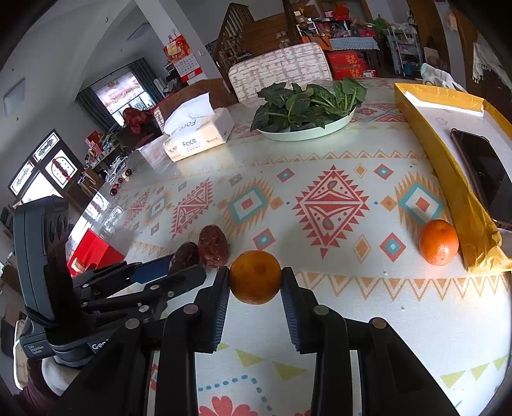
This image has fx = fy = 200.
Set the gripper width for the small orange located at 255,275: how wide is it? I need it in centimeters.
2.9 centimeters.
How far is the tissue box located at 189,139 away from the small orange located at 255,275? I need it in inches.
13.3 inches.
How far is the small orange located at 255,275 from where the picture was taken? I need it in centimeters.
10.4 centimeters.
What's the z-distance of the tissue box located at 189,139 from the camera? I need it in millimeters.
351 millimeters.
